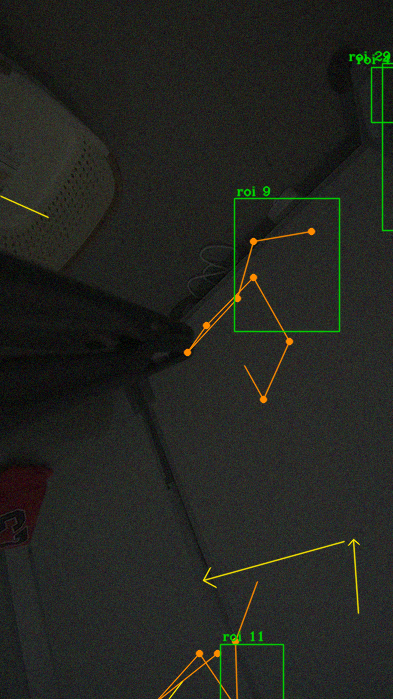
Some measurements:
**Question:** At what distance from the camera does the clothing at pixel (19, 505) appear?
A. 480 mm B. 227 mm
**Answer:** A

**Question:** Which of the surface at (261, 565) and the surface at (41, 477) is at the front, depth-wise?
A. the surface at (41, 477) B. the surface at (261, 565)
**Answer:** A

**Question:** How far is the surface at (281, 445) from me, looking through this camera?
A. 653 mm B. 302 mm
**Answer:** A

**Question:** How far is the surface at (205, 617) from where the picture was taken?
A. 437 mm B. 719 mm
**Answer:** B

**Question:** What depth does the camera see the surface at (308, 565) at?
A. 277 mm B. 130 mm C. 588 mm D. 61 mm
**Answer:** C

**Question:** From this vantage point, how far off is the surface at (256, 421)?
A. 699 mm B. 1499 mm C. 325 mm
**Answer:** A

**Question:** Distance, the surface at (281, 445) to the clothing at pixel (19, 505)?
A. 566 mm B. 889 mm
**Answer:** A

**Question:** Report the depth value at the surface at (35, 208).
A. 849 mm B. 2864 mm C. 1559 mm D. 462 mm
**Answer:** D

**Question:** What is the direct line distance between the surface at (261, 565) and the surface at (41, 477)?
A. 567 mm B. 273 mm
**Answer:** A

